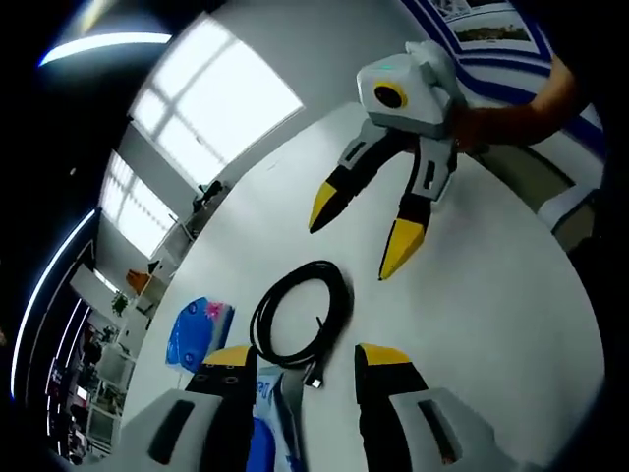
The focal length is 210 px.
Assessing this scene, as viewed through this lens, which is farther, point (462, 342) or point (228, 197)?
point (228, 197)

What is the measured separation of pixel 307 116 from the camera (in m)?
1.77

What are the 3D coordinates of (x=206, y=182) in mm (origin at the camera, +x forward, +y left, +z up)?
(2420, 1386, 892)

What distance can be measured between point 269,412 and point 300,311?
0.406ft

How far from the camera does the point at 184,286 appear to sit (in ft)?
2.19

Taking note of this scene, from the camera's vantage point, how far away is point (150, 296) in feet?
8.31

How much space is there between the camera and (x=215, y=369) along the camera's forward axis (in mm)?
77

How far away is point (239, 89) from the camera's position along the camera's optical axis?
1.61m

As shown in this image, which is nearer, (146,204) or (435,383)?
(435,383)

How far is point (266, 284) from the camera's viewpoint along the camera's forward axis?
32.2 centimetres

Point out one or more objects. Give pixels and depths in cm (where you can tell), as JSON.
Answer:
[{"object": "black coiled cable", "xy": [339, 286]}, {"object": "white table", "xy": [491, 324]}, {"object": "blue pack", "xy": [196, 333], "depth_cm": 26.4}, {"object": "blue disc", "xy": [267, 434]}]

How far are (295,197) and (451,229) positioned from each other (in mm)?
388

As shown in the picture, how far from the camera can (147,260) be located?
3.50m

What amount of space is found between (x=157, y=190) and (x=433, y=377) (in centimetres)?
352.8

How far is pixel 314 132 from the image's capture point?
41.89 inches

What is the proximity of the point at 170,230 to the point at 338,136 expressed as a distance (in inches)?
134.31

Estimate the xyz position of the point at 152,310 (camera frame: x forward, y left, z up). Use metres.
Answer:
(2.656, 2.673, -1.020)

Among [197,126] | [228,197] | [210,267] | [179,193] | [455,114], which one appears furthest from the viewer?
[179,193]
